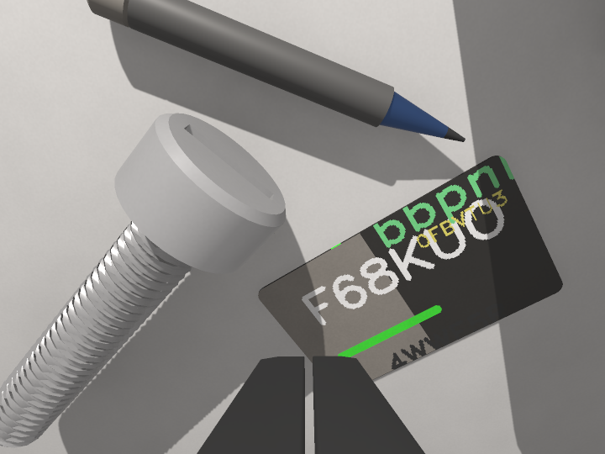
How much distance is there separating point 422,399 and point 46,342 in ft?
0.418

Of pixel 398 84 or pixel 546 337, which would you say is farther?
pixel 546 337

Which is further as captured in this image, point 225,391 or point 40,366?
point 225,391

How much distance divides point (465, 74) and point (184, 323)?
0.116 metres

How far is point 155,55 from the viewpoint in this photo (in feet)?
0.349

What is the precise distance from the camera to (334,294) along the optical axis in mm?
135

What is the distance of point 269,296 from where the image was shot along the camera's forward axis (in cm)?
13.6

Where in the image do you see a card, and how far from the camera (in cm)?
[419,275], 13.2 cm

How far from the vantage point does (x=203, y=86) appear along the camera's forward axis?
0.359ft

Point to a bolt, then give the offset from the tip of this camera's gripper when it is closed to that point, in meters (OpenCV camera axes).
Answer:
(135, 271), offset (-0.042, -0.015, 0.022)

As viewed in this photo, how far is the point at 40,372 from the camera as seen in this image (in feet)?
0.378

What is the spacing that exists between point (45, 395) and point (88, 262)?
40 mm

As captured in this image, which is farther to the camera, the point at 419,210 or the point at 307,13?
the point at 419,210

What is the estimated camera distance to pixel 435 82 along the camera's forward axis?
109 mm

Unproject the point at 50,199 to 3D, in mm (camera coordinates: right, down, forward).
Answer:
(-75, -8, 123)

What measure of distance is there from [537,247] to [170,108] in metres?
0.116

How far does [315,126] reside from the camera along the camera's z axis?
114mm

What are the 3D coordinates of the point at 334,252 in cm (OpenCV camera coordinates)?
(1.0, 0.8, 12.9)

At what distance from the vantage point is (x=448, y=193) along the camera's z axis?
0.396 feet

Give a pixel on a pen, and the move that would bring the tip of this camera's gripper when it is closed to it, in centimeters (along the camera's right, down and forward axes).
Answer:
[272, 62], offset (-0.8, -6.5, 1.9)
